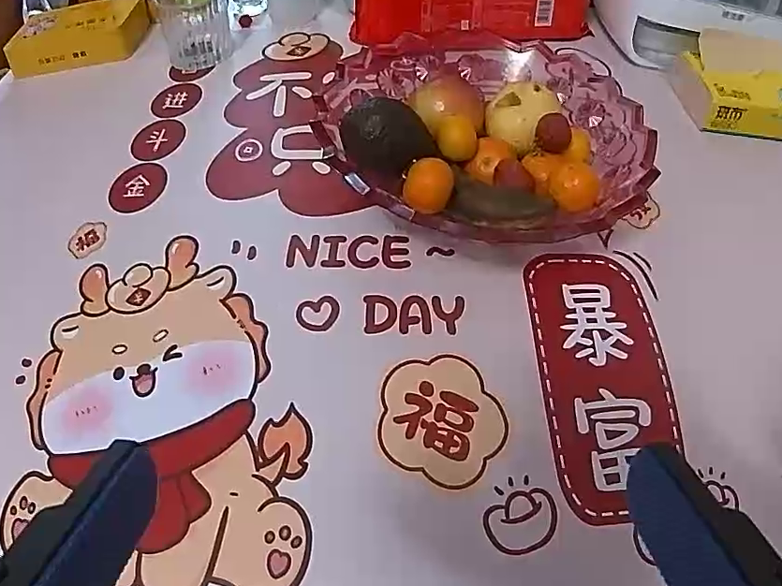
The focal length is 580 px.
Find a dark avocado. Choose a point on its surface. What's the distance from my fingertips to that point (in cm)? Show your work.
Where the fingertips would meet: at (383, 435), depth: about 13.1 cm
Dark avocado: at (386, 134), depth: about 39.3 cm
Forward = object depth - fingertip depth = 39.3 - 13.1 = 26.2 cm
Right of the fingertips: about 0.1 cm
Down from the fingertips: about -14.1 cm
Total distance = sqrt(forward^2 + right^2 + down^2) = sqrt(26.2^2 + 0.1^2 + (-14.1)^2) = 29.8 cm
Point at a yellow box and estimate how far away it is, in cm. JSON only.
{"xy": [95, 33], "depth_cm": 58.5}
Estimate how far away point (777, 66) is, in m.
0.509
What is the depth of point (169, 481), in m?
0.319
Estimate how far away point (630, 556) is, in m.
0.293
